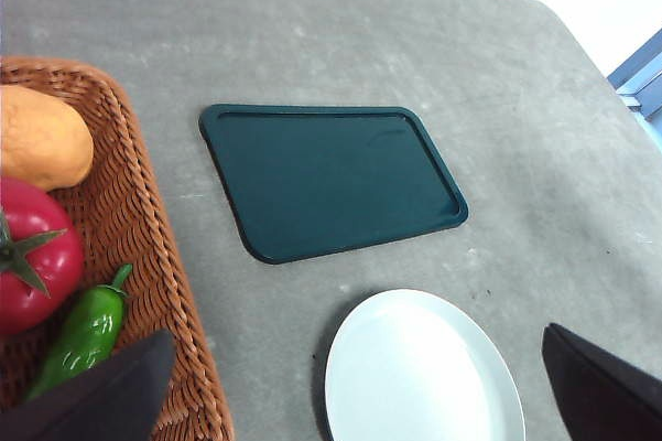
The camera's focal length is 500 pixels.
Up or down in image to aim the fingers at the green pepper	down
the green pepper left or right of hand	left
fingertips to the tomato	216 millimeters
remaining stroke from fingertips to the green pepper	131 millimeters
